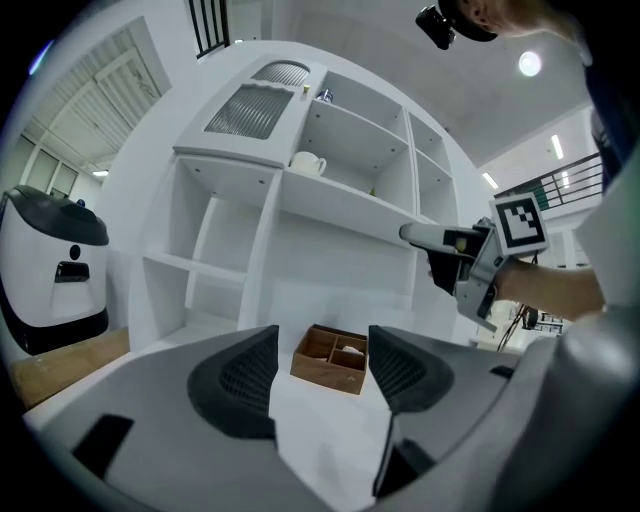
Measured from the camera, the wooden box at (330, 357) is 35 cm away.
Comparing how far the spot at (409, 352) and the spot at (275, 299) are from the camera, the nearer is the spot at (409, 352).
The camera is separated from the spot at (395, 142) by 46 cm.
The distance from the camera to the spot at (344, 354) is 37 cm.
Relative to the camera, the spot at (269, 143) sits at a depth of 29 cm.
